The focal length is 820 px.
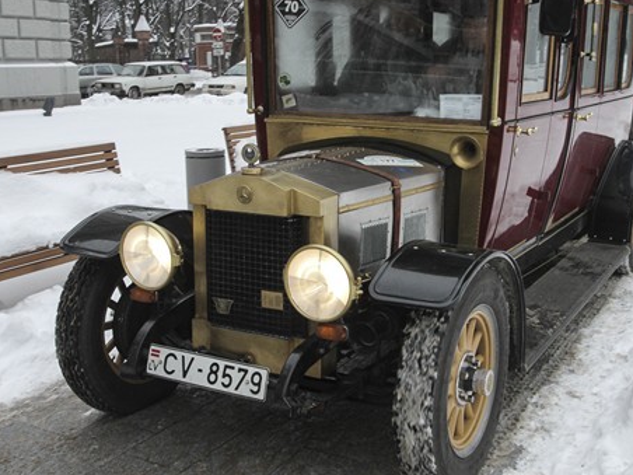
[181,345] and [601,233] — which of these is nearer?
[181,345]

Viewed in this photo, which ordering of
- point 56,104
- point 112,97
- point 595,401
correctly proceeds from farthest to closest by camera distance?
point 112,97
point 56,104
point 595,401

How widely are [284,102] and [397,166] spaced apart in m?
0.93

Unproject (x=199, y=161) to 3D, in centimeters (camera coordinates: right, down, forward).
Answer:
(-92, -60, 653)

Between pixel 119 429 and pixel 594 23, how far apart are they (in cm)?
388

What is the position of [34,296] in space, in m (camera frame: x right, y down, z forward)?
(-1.98, 0.41, 5.89)

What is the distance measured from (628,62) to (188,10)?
47.2 m

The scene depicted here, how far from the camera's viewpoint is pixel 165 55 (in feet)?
175

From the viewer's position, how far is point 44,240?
19.4 ft

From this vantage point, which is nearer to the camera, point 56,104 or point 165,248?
point 165,248

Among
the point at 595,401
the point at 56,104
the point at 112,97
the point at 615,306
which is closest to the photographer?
the point at 595,401

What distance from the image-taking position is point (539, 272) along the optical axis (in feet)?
18.1

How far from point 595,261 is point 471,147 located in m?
2.10

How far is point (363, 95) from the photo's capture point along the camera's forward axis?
4361 millimetres

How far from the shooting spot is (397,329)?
3579 mm

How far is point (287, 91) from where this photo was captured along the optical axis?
4590 mm

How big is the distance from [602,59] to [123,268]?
12.3ft

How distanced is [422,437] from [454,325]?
44 centimetres

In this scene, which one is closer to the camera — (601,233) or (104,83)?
(601,233)

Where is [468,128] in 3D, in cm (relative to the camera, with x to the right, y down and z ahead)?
(76, -55, 408)

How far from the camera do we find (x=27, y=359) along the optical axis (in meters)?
4.93

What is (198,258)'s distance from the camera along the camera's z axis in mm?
3726

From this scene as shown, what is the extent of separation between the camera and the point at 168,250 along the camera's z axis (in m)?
3.69
